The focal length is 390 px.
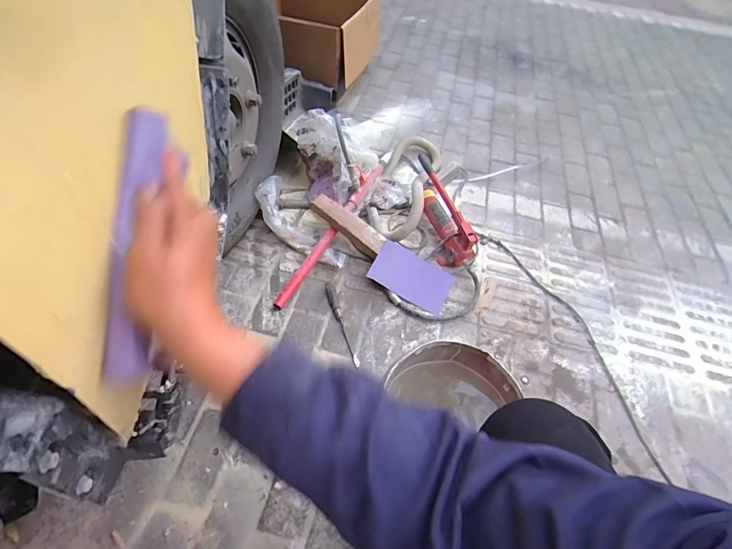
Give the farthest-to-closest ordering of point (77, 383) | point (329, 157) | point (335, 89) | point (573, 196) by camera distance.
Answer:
point (335, 89), point (573, 196), point (329, 157), point (77, 383)

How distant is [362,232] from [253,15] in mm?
586

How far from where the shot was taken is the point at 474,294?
3.713 feet

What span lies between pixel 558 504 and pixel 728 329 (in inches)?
49.58

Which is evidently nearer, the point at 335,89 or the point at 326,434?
the point at 326,434

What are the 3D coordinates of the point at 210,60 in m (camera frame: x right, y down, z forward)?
(-0.214, -0.295, 0.540)

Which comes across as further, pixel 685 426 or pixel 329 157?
pixel 329 157

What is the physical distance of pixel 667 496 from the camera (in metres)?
0.233

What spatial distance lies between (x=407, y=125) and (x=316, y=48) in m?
0.482

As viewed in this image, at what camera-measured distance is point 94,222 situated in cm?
29.9

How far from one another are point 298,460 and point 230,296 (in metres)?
0.826

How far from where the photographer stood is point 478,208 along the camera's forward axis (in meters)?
1.371

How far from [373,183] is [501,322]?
598 millimetres

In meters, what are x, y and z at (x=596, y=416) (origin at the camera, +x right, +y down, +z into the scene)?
(0.577, 0.354, 0.981)

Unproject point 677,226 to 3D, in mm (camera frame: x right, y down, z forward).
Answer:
(1091, -169, 1376)

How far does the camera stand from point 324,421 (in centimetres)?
31.4

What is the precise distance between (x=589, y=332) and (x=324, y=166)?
941 mm

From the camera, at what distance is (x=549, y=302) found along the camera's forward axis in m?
1.141

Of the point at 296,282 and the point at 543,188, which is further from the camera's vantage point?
the point at 543,188

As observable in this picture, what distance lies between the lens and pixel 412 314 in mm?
1074

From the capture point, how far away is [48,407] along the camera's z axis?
305 millimetres

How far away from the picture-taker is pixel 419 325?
41.77 inches

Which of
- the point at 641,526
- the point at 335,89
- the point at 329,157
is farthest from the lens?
the point at 335,89
